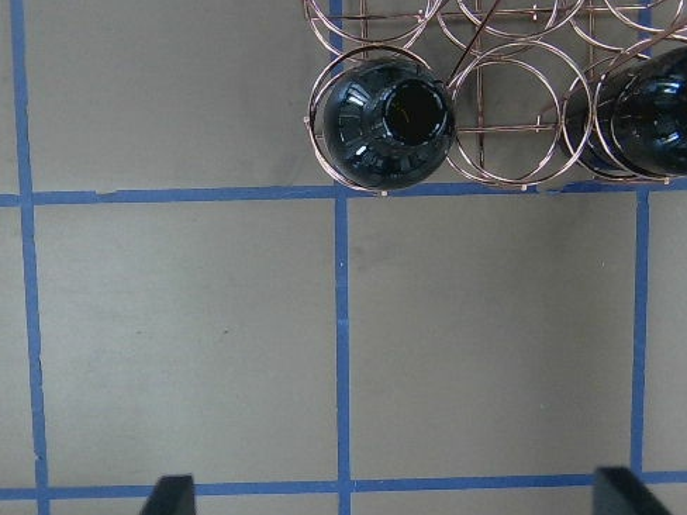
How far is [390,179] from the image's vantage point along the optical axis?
348mm

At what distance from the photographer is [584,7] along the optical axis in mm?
495

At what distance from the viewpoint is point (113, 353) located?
0.522 metres

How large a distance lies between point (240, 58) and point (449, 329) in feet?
0.883

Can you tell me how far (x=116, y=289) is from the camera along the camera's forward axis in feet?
1.693

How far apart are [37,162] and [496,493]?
0.452 m

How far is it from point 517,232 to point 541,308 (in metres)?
0.064

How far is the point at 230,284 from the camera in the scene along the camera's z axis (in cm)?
51.7

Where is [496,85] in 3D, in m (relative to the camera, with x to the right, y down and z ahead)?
(0.118, -0.134, 0.500)

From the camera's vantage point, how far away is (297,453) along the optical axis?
53.3 cm

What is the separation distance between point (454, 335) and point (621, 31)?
27.1 cm

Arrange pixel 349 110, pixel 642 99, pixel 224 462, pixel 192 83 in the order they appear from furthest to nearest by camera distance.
pixel 224 462 > pixel 192 83 > pixel 642 99 > pixel 349 110

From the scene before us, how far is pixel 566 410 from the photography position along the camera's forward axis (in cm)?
53.1

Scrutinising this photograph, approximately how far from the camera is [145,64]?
0.496m

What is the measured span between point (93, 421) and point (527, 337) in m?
0.356

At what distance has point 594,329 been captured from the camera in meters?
0.523

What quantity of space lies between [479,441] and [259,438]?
0.178m

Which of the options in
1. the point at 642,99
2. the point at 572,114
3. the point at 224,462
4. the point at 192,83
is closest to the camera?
the point at 642,99

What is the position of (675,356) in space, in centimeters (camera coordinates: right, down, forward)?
(26.8, 8.0, 52.6)

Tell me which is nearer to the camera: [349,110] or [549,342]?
[349,110]

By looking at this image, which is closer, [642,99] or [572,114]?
[642,99]

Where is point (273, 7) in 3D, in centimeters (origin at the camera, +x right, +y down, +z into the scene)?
(-5.3, -19.1, 49.3)

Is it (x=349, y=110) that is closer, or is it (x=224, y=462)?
(x=349, y=110)
